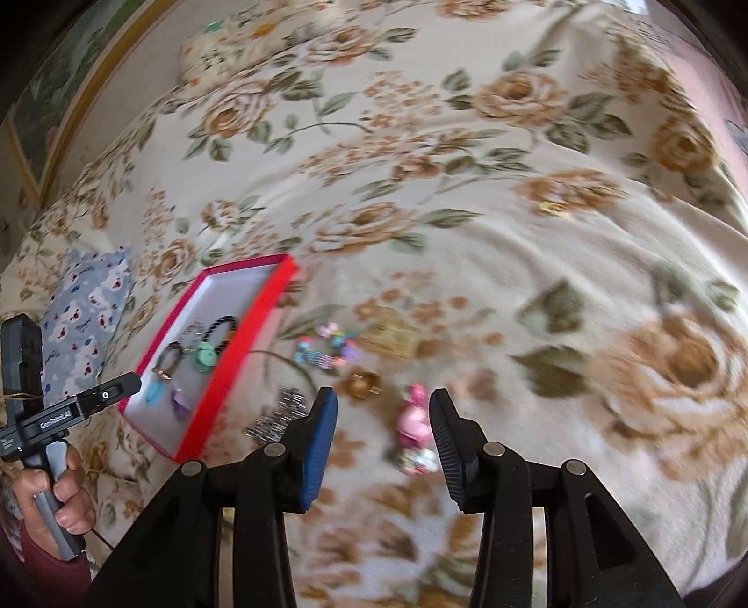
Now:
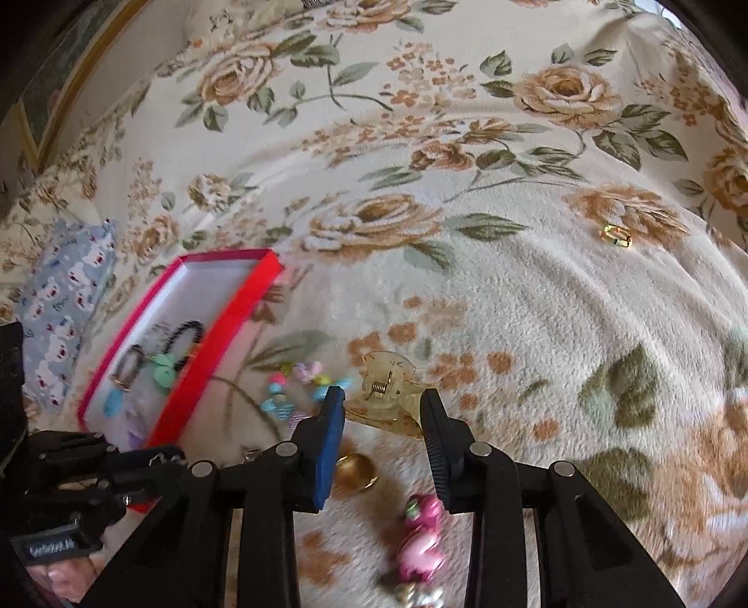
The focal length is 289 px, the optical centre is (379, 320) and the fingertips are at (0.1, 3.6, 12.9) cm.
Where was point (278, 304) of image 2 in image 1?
[298, 293]
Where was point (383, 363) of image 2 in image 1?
[379, 315]
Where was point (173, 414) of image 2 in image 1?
[219, 383]
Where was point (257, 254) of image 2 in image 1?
[275, 260]
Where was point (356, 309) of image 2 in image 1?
[358, 286]
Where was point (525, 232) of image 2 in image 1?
[478, 218]
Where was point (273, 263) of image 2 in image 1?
[289, 265]
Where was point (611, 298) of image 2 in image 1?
[543, 253]
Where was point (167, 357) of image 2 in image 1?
[208, 343]
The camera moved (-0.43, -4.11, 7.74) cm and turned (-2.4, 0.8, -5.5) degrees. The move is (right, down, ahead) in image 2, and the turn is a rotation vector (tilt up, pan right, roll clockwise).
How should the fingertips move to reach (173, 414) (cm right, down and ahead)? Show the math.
Same point in image 1: (219, 383)
Lens distortion: too large to triangulate
Estimated depth ~ 17.7 cm
Right of the camera ~ -16.4 cm
Down from the camera ~ 7.4 cm
From the fingertips = (right, down, depth) - fingertips = (-16.4, 7.4, 17.7) - (0.1, 3.6, 12.9) = (-16.5, 3.8, 4.8) cm
Between the fingers? no
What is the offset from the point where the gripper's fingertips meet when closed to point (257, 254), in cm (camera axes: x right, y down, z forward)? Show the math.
Same point in image 1: (275, 260)
Lens distortion: too large to triangulate
Estimated depth ~ 28.6 cm
Right of the camera ~ -13.1 cm
Down from the camera ~ -7.1 cm
From the fingertips = (right, down, depth) - fingertips = (-13.1, -7.1, 28.6) - (0.1, 3.6, 12.9) = (-13.2, -10.7, 15.7) cm
Between the fingers? no
